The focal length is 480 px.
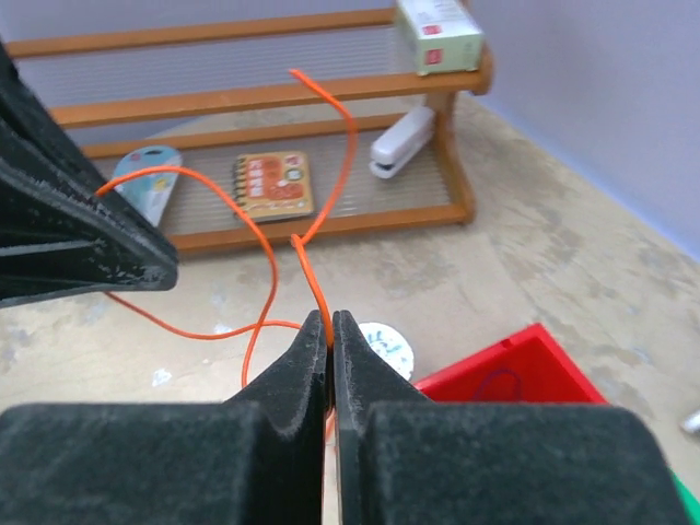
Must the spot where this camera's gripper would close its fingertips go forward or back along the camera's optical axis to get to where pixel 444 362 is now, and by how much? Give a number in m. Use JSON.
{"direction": "forward", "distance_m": 0.283}

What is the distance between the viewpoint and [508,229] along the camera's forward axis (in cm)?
53.1

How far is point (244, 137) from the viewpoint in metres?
0.596

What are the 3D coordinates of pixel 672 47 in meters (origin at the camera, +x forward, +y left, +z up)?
(0.445, -0.296, 0.198)

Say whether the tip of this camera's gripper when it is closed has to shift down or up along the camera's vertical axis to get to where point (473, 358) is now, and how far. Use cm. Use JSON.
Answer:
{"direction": "down", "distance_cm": 5.2}

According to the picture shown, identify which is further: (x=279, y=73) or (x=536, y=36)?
(x=536, y=36)

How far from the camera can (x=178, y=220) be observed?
52.8cm

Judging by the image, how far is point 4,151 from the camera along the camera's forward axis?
0.120 meters

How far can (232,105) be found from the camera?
410 millimetres

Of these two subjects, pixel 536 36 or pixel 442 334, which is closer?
pixel 442 334

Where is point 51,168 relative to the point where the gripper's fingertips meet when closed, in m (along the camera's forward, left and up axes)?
(-0.014, 0.080, 0.045)

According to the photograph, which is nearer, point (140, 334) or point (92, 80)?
point (140, 334)

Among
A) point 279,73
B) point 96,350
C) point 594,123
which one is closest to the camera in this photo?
point 96,350

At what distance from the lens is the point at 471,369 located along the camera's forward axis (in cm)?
34.7

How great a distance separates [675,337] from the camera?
44.9 cm

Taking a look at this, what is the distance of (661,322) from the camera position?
0.459 m

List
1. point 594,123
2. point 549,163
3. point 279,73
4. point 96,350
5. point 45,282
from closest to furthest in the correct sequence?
point 45,282
point 96,350
point 279,73
point 594,123
point 549,163

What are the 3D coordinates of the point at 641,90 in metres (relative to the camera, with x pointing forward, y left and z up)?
(0.487, -0.294, 0.174)

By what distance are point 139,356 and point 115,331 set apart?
40mm

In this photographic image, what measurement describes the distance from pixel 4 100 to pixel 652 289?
1.763ft

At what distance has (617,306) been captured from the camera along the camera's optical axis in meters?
0.469

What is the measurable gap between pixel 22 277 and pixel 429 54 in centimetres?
36.5

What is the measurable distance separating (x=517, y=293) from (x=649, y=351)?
12.5 cm

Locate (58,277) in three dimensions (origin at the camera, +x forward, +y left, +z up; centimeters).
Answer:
(15.8, 10.0, -0.5)

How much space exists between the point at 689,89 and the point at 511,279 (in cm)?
23.7

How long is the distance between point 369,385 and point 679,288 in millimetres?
514

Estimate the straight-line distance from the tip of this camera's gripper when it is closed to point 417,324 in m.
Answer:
0.319
